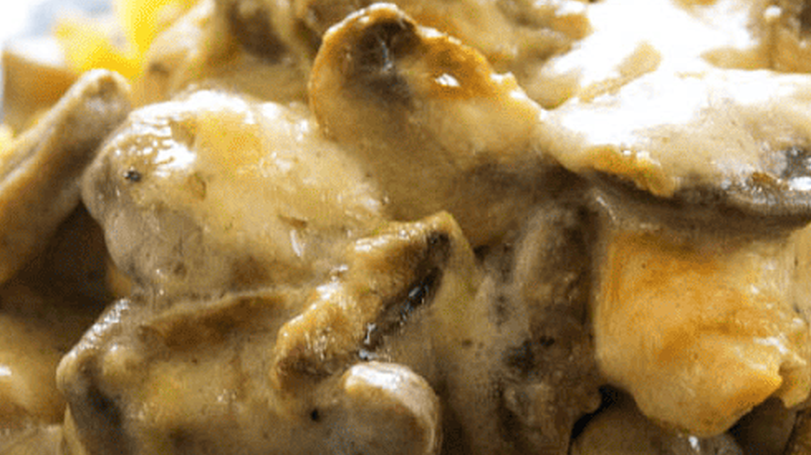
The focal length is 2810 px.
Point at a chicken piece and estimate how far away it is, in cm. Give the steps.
Position in the image: (239, 412)
Edge pixels: (60, 373), (437, 449)
Size in pixels = sqrt((437 - 60)^2 + (449 - 373)^2) = 385 px
True size: about 4.2 cm
Distance = focal length * true size / size in pixels = 2810 * 4.2 / 385 = 30.7 cm
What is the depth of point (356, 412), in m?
0.297
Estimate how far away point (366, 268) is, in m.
0.304
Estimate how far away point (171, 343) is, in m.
0.306
